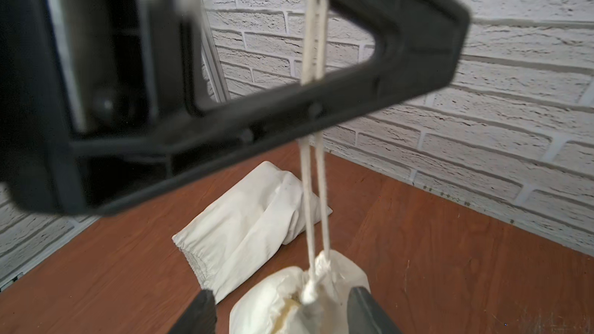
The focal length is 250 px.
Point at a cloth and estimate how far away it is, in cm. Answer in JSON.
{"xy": [235, 236], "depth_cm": 44.9}
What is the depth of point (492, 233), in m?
0.444
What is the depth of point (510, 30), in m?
0.342
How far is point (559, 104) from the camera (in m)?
0.351
